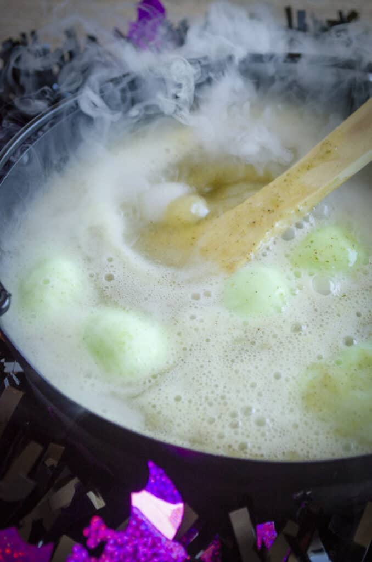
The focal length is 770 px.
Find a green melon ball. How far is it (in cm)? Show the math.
Pixel: (126, 344)
Edge pixels: (86, 326), (167, 360)
Apparent span = √((167 − 86)² + (360 − 326)²) = 88 px
Real span ≈ 4.8 cm
Distance from the camera = focal length × real span / apparent span = 770 × 4.8 / 88 = 42.0 cm
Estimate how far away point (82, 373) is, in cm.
41.8
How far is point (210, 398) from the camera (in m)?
0.409
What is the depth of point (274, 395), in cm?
41.1
